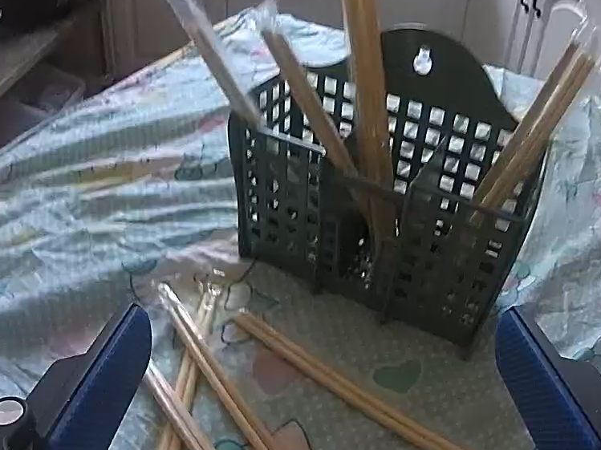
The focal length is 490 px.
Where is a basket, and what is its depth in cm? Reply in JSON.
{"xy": [440, 273], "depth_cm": 26.6}
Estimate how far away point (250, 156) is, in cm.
29.4
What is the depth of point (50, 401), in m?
0.074
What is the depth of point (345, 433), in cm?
23.4
